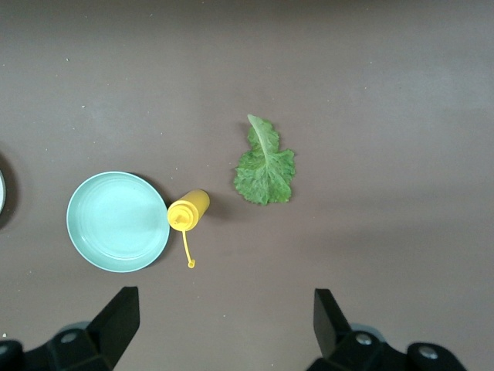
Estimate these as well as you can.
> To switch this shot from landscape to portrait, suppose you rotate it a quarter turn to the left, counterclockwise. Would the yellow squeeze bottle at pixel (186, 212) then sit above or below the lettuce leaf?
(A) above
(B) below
B
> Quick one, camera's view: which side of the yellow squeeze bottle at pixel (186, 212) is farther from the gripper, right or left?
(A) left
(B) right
A
